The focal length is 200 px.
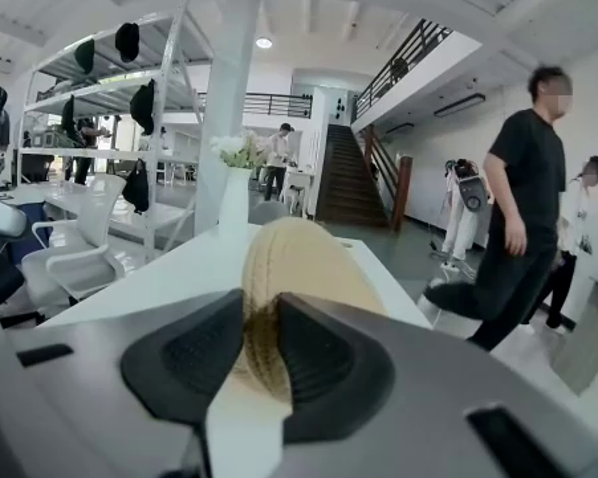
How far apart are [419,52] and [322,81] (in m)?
3.74

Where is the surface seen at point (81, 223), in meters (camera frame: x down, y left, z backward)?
(-0.020, 1.221, -0.741)

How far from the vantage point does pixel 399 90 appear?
9.251ft

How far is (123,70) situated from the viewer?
0.98m

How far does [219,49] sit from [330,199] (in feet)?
9.82

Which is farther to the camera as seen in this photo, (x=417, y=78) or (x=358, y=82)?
(x=358, y=82)

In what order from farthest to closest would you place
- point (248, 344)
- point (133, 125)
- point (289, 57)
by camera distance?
point (289, 57)
point (133, 125)
point (248, 344)

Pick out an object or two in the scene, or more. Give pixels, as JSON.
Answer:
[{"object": "lid", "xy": [299, 254]}]

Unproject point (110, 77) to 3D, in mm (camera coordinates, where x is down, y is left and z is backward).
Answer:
(-1513, 1809, -987)

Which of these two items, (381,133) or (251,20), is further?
(381,133)

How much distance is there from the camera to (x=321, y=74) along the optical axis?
5.04 m

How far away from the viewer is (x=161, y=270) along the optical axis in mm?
370

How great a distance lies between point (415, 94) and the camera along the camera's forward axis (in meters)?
2.47

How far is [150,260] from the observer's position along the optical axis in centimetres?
93.0

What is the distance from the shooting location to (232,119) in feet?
3.69

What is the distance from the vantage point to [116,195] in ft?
2.25

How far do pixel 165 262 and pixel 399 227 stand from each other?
11.672 ft

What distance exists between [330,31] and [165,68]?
683.3 cm
